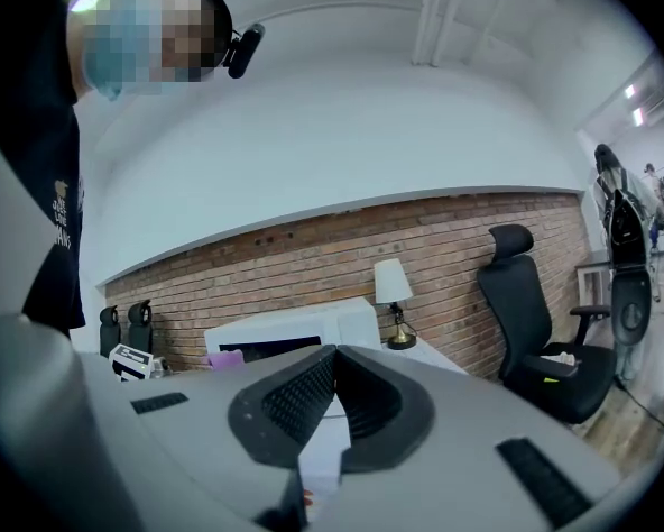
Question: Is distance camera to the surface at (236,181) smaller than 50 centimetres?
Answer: No.

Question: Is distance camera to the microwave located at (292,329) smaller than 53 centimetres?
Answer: Yes.

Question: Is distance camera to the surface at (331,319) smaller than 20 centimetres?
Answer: No.

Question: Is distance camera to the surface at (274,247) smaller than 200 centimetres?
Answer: Yes.

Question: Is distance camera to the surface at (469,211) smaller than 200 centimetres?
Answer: Yes.

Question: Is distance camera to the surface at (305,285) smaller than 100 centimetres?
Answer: Yes.

